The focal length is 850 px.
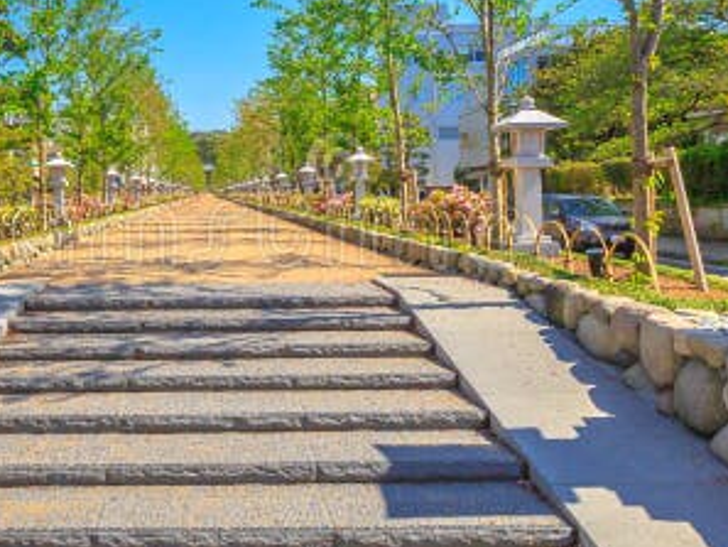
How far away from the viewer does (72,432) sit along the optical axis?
5.38 meters

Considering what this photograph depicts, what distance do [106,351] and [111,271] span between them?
12.5ft

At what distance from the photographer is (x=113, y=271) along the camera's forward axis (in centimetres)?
1006

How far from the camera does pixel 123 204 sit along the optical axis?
32.7 metres

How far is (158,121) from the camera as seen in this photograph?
43.3m

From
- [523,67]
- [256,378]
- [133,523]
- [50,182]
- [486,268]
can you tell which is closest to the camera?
[133,523]

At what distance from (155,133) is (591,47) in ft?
75.0

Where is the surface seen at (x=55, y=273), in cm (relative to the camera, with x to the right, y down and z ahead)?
(-377, 1, 977)

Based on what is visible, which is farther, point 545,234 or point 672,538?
point 545,234

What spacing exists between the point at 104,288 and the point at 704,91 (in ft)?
62.9

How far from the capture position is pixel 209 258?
12308mm

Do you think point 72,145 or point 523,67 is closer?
point 72,145

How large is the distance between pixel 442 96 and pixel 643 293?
11.5m

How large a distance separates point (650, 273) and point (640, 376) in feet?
7.39

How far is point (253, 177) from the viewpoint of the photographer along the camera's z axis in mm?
61567

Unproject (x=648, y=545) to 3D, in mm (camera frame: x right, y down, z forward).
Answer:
(1249, 1243, 4452)

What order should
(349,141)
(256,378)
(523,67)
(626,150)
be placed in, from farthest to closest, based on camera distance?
(523,67)
(626,150)
(349,141)
(256,378)

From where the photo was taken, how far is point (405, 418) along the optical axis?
225 inches

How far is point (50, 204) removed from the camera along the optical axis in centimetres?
1879

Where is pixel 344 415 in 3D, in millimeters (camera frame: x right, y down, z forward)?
(-181, 901, 5654)

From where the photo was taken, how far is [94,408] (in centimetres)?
557

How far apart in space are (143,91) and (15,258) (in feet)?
87.5

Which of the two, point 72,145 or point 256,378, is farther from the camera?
point 72,145
